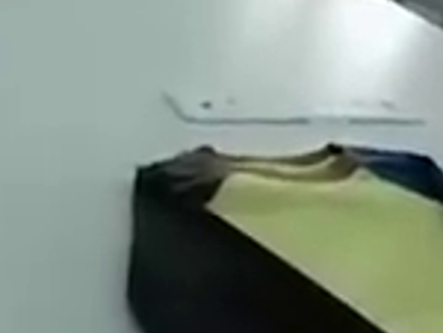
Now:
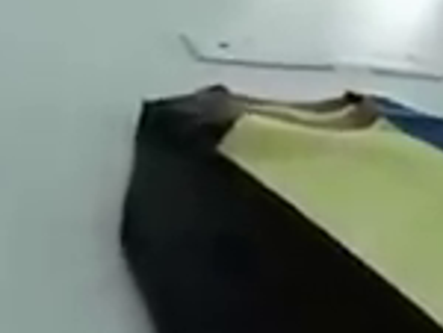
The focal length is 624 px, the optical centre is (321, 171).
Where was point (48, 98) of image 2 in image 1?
[47, 165]
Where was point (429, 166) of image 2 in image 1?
[406, 210]
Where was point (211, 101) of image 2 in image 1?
[199, 162]
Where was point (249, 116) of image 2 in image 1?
[235, 174]
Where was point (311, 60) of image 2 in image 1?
[291, 114]
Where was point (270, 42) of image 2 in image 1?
[249, 98]
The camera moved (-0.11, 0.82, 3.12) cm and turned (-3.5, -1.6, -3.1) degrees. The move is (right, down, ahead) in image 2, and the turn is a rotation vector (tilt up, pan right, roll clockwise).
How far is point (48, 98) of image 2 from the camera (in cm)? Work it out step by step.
Same point in image 1: (47, 165)
Lens distortion: too large to triangulate
Depth ≈ 37.0 cm
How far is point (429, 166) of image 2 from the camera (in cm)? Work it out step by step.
Same point in image 1: (406, 210)
Lens distortion: small
With the camera's turn undone = (406, 210) rotated by (3.5, 1.6, 3.1) degrees = (422, 177)
Shift in y = 177 - 166 = 11 px
Pixels from centre = 177 - 171 = 6 px
Depth = (focal length * move down - pixels from centre * move ahead) / shift = (624 * 0.82 - 6 * 3.12) / 11 = (511.68 - 18.72) / 11 = 492.96 / 11 = 44.8 cm
